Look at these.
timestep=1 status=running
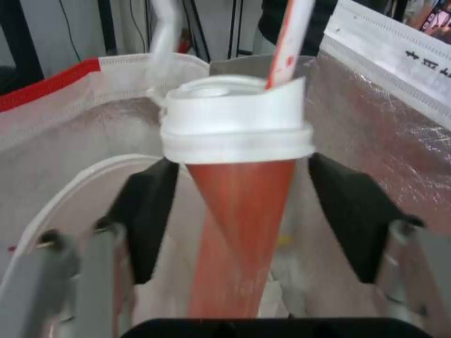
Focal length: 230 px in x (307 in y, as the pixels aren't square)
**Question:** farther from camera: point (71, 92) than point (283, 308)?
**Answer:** no

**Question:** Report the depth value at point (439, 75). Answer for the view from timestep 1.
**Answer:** That's 15.5 centimeters.

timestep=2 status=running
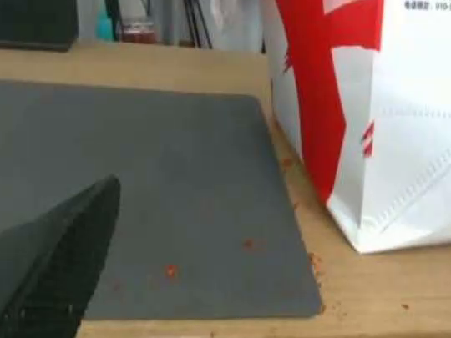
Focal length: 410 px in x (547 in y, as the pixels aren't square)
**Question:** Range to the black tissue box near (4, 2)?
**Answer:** Roughly 73.6 centimeters from the viewpoint.

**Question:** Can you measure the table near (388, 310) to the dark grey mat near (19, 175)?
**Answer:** About 34.7 centimeters.

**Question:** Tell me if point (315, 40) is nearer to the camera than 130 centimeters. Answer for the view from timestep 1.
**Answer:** yes

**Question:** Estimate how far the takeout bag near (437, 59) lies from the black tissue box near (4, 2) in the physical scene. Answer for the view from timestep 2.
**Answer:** ~70.7 centimeters

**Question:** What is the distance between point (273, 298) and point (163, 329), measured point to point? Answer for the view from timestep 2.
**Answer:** Around 7.9 centimeters.

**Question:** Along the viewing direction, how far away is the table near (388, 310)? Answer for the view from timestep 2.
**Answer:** About 28.7 centimeters.

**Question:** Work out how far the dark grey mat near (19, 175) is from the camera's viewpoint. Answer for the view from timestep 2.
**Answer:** 41.1 centimeters, roughly.

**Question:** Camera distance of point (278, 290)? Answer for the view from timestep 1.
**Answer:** Approximately 35.8 centimeters.

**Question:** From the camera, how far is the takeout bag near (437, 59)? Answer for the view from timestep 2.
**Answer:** I'd say 30.0 centimeters.

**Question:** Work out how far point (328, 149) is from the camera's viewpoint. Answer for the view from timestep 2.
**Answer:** Point (328, 149) sits about 34.9 centimeters away.

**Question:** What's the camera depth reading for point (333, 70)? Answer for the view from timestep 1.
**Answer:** Roughly 20.6 centimeters from the viewpoint.

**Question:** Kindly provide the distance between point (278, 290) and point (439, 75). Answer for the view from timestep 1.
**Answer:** That's roughly 28.4 centimeters.

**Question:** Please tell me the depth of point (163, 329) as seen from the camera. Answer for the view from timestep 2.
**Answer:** 26.5 centimeters from the camera.

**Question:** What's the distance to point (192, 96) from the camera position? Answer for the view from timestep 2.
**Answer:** That's 63.4 centimeters.

